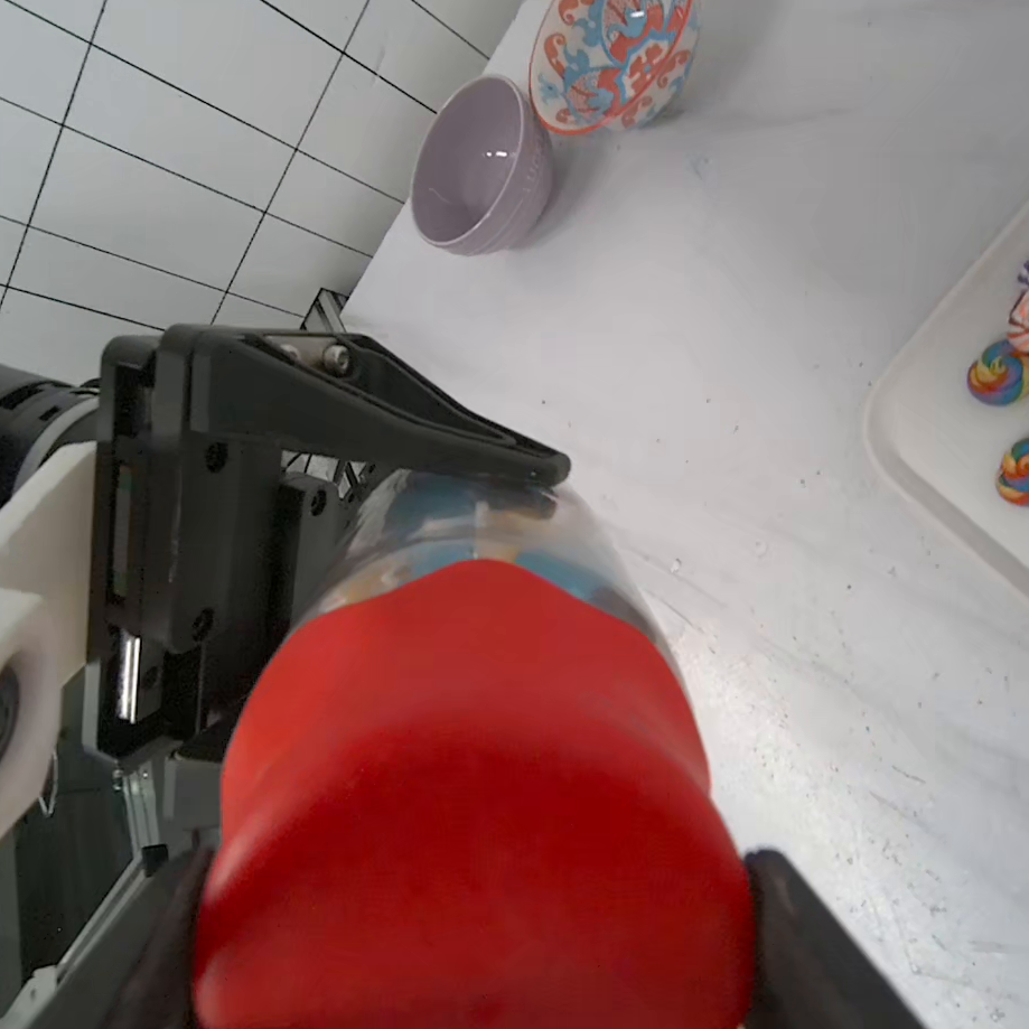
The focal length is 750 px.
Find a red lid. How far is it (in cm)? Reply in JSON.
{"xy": [466, 842], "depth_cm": 7.5}
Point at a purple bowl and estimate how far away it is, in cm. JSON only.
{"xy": [478, 166], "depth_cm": 55.6}
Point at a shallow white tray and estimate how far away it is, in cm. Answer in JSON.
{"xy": [920, 447], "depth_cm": 34.2}
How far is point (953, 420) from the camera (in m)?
0.334
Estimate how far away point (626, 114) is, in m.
0.445
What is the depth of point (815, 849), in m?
0.350
